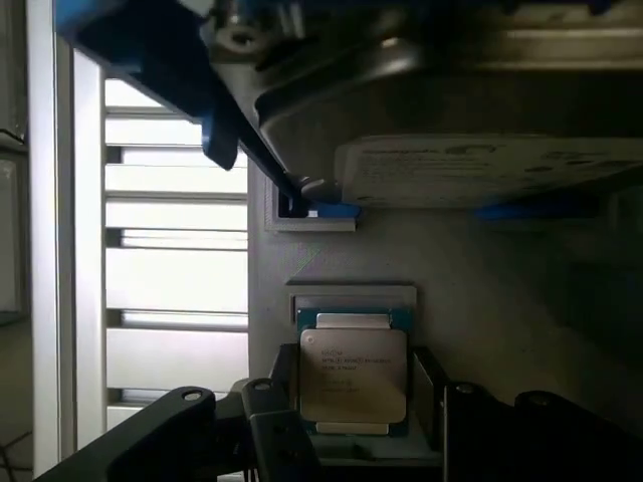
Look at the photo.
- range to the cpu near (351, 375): 14.9 cm
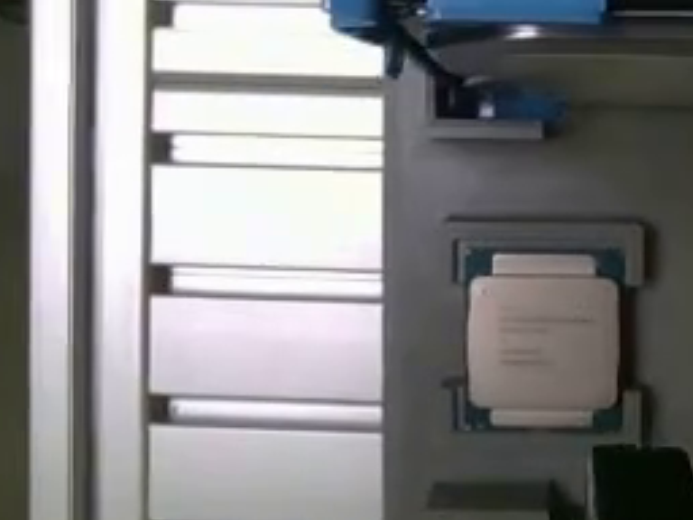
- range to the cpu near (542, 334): 29.4 cm
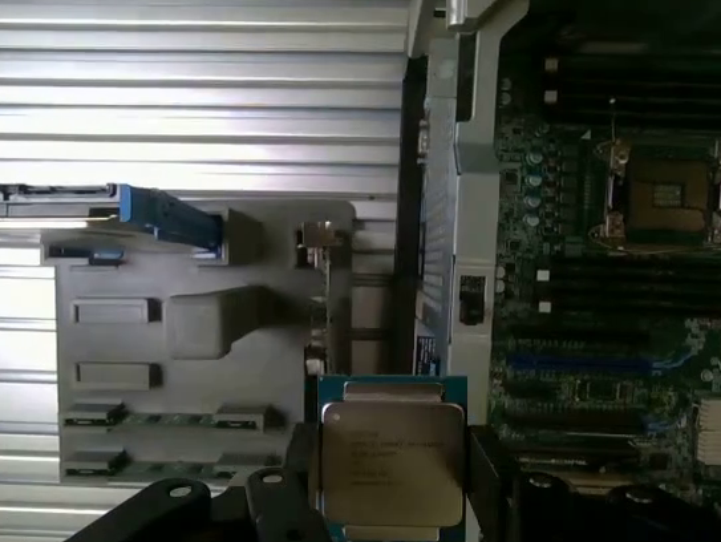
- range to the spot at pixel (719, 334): 35.7 cm
